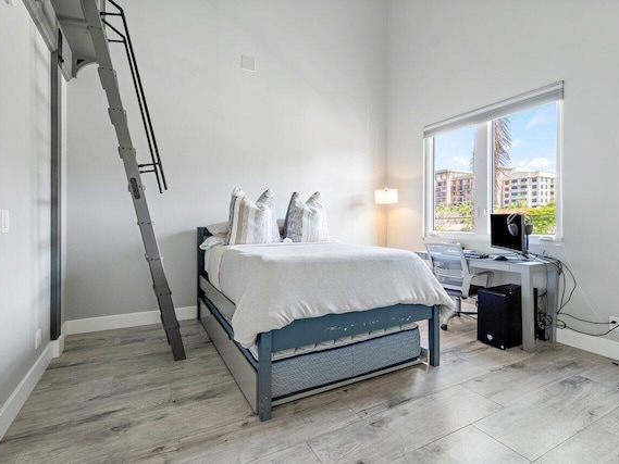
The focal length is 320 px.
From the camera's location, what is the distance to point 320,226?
3.32 metres

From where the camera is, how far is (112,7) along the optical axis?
3.05 meters

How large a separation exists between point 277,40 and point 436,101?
2017 millimetres

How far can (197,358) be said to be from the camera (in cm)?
238

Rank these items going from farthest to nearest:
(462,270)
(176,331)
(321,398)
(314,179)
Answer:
(314,179) > (462,270) > (176,331) > (321,398)

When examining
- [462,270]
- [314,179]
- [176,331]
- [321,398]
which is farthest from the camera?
[314,179]

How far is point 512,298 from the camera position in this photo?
258cm

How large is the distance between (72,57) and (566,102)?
13.7 feet

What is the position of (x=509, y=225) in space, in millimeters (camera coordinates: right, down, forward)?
(1729, -56, 2816)

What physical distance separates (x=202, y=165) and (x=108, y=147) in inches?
34.1

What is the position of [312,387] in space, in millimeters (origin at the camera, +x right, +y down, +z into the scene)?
(18, 892, 1847)

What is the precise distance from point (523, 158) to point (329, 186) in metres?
2.08

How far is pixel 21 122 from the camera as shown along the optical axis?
176 cm

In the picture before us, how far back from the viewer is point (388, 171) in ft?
15.1

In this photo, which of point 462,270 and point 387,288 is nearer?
point 387,288

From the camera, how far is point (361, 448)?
1427mm

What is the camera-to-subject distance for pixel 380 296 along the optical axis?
77.0 inches

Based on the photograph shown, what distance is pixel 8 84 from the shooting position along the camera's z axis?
62.7 inches

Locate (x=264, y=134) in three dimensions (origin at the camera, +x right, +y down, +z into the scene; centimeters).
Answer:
(-52, -113, 372)

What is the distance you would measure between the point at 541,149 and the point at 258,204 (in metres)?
2.65

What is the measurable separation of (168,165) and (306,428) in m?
2.75

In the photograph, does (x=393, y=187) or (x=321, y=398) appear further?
(x=393, y=187)

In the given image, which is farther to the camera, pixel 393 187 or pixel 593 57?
pixel 393 187
